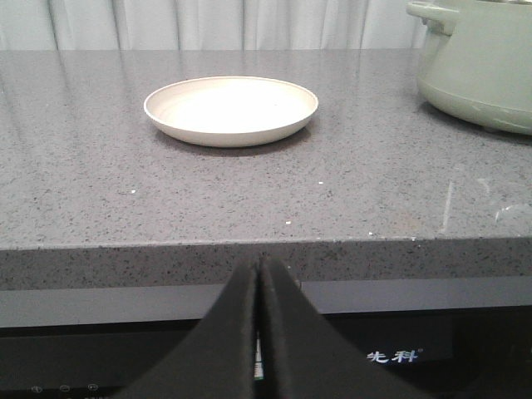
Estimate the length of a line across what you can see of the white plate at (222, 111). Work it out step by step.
Actual size ~ 18.6 cm
Endpoints: (145, 111), (314, 111)
Size in the image = 314 - 145 = 169 px
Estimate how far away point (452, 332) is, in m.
0.36
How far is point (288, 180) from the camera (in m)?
0.36
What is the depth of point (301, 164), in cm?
39.2
